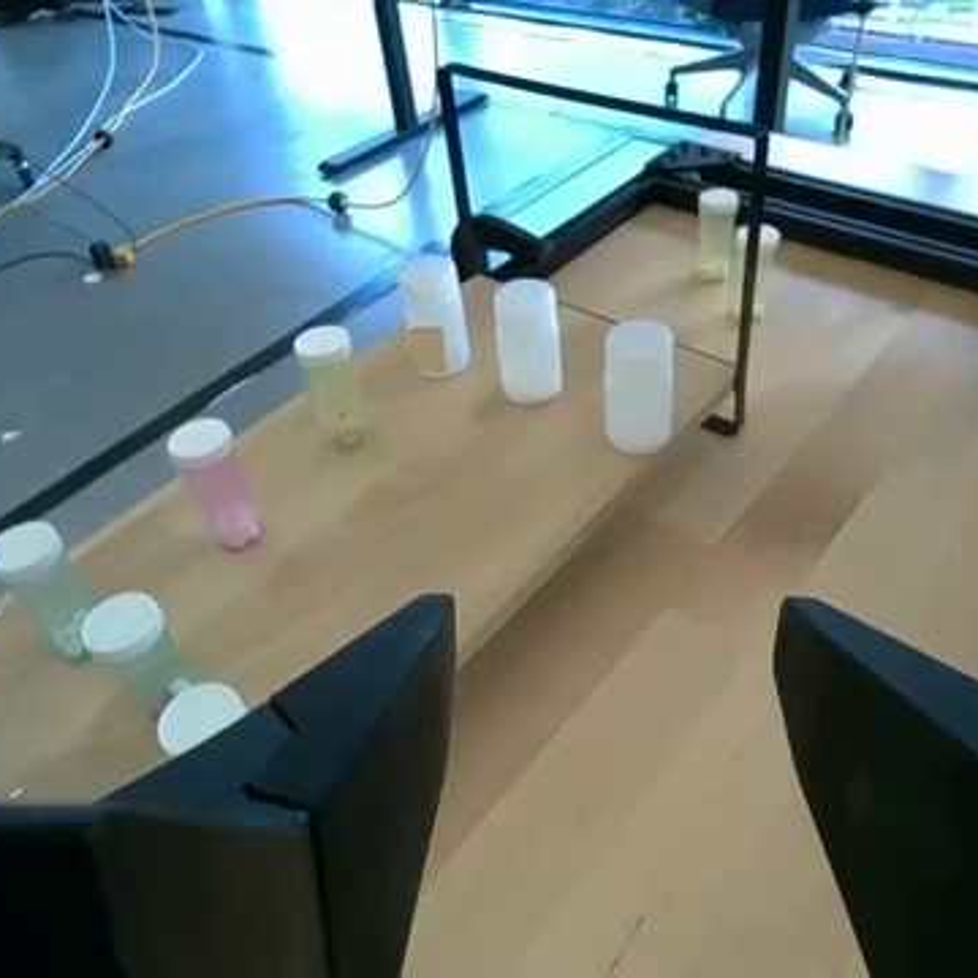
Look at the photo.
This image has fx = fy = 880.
How far are the fingers' ends from the white cap located at (205, 707)?
(A) 0.21 m
(B) 0.14 m
(A)
sideways offset the pink bottle vs gripper
(A) 0.15 m left
(B) 0.15 m right
(A)
